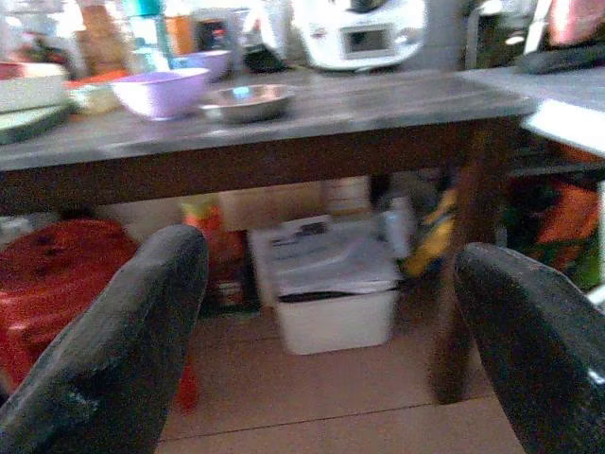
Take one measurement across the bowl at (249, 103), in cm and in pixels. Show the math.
True size: about 12.2 cm
Edge pixels: (203, 107), (290, 100)
Size in the image = sqrt((290 - 203)^2 + (107 - 100)^2) = 87 px
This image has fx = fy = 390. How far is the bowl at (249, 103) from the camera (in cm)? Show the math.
Depth = focal length * true size / size in the image = 390 * 12.2 / 87 = 54.7 cm
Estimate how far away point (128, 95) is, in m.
0.57
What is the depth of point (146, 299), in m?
0.07
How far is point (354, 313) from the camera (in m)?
1.01
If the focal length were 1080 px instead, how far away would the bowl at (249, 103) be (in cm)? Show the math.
Depth = focal length * true size / size in the image = 1080 * 12.2 / 87 = 151.4 cm
